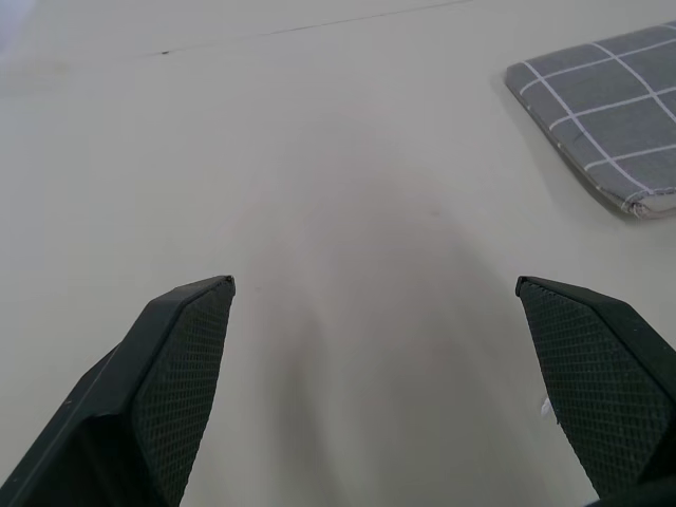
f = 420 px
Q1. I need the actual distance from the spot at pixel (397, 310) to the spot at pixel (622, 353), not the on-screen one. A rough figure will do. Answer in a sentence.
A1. My estimate is 3 inches.

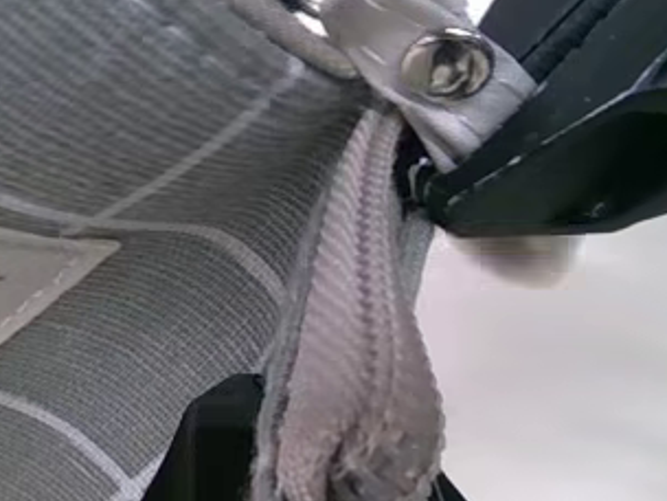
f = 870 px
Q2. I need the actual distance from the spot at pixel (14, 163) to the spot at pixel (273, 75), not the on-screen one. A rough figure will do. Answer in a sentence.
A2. My estimate is 1 inch.

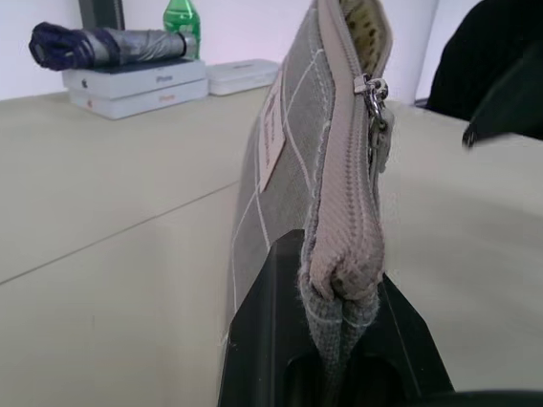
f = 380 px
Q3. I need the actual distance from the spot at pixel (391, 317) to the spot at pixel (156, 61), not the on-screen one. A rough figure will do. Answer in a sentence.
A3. My estimate is 22 inches.

